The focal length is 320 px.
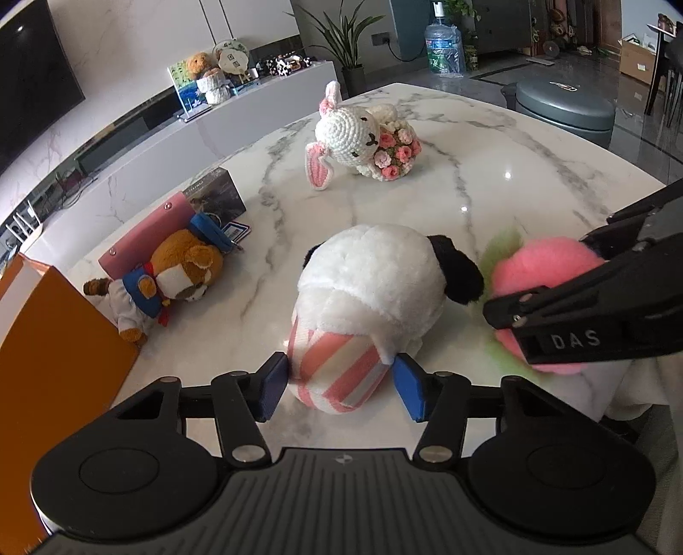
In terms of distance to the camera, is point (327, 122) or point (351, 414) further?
point (327, 122)

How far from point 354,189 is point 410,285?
0.208m

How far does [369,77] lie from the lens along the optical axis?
72.90 inches

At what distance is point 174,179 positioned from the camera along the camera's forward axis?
127.6cm

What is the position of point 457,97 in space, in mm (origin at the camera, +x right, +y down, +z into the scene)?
(203, -336, 471)

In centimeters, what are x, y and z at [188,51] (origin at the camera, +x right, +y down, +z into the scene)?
(-77.2, -117.1, 113.2)

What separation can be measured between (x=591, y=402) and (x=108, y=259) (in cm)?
38.3

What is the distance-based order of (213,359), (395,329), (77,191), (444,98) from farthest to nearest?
1. (77,191)
2. (444,98)
3. (213,359)
4. (395,329)

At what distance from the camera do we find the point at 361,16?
5.024ft

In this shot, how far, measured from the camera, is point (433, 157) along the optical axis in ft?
1.125

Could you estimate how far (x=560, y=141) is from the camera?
32.9 centimetres

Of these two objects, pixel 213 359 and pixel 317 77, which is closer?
pixel 213 359

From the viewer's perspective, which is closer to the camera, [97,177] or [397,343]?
[397,343]

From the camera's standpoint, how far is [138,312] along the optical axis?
0.229 metres

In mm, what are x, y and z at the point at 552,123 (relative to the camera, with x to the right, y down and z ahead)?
(421, -326, 477)

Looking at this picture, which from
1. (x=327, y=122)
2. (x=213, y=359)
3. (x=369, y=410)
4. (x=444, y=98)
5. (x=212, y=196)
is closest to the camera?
(x=369, y=410)

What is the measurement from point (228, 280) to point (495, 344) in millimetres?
227

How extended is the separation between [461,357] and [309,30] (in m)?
1.997

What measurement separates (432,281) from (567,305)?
0.220 feet

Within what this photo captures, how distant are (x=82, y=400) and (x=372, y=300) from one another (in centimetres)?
24.7

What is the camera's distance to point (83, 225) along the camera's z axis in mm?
1076

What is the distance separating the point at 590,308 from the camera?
0.092m

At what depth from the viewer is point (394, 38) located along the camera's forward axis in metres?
1.758
